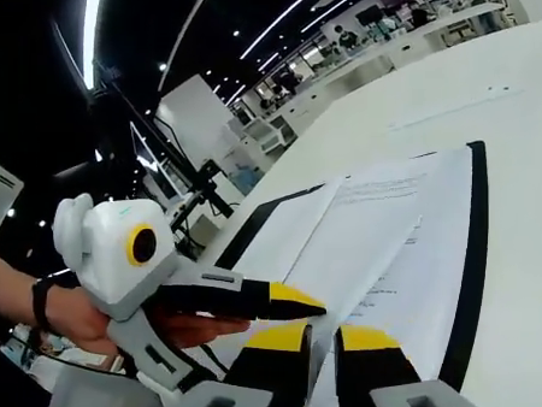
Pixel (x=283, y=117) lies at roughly 302.9 cm from the camera.
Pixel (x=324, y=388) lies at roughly 13.4 cm from the camera.
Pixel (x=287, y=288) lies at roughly 19.8 cm from the camera.
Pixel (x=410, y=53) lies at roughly 165.2 cm from the camera.
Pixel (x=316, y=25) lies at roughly 480.1 cm from the camera.
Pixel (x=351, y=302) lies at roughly 18.2 cm from the camera.
